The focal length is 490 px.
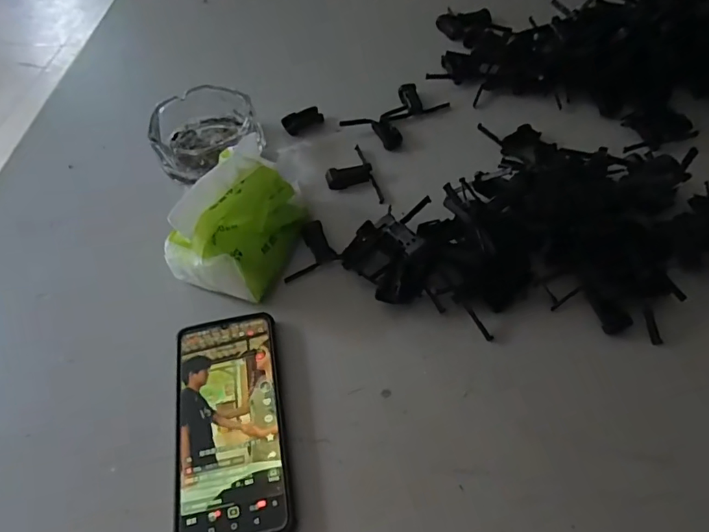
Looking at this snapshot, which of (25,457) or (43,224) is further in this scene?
(43,224)

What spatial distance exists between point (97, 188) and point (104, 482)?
0.33 meters

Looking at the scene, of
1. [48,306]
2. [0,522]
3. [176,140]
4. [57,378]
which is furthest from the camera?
[176,140]

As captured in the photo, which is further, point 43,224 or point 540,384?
point 43,224

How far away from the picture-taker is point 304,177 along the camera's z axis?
525 millimetres

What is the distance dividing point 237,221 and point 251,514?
0.22m

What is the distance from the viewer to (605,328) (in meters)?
0.41

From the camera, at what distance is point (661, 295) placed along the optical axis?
39.9 cm

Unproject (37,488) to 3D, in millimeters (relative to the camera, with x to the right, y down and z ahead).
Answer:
(-228, 160, 349)

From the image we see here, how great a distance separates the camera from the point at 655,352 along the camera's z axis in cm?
39.1

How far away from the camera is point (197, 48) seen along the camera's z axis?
0.63 metres

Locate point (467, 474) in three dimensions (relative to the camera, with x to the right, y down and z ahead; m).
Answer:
(0.081, 0.148, 0.347)

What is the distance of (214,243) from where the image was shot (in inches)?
15.16

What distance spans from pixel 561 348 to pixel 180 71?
544 mm

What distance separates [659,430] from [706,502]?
0.163 ft

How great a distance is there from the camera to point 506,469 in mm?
347

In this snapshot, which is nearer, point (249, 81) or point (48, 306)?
point (48, 306)

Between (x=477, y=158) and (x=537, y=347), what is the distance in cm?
21.4

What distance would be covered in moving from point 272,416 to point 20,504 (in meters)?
0.19

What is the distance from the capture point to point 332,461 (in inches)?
13.97

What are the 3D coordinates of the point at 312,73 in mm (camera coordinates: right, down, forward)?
(-53, -242, 610)

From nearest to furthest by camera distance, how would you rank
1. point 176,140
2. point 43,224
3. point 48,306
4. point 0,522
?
point 0,522, point 48,306, point 43,224, point 176,140

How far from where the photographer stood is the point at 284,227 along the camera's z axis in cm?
44.3
